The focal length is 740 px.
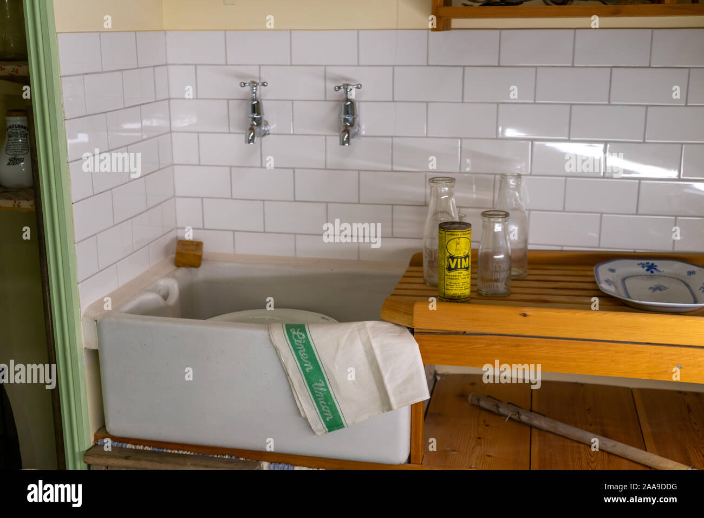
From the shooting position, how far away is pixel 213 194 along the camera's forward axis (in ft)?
7.50

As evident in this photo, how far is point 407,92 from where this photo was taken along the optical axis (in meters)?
2.08

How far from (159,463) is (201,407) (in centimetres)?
17

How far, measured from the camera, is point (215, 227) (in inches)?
90.9

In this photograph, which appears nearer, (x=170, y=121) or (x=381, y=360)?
(x=381, y=360)

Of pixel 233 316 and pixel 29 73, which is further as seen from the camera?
pixel 233 316

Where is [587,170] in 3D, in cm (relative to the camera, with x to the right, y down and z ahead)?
(65, -24, 204)

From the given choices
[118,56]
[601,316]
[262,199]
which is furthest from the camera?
[262,199]

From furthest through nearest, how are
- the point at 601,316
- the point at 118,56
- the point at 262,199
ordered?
the point at 262,199, the point at 118,56, the point at 601,316

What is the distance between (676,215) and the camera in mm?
2012

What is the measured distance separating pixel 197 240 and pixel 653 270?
134 centimetres

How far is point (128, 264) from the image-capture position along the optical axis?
2.03 m

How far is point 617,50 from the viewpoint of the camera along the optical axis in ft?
6.36

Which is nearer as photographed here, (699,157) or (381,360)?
(381,360)

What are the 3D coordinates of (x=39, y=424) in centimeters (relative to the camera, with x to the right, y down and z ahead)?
(-84, 45, 199)

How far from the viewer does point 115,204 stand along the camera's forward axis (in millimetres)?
1946

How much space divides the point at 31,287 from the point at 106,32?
2.26 feet

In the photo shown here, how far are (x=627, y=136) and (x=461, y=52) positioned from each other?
0.51 meters

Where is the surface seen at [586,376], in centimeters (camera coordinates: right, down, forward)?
(71, 36, 222)

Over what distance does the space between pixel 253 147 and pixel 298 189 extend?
19cm

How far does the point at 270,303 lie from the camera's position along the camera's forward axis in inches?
87.4

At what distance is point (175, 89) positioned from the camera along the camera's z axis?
7.30ft

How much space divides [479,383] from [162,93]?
1288 millimetres
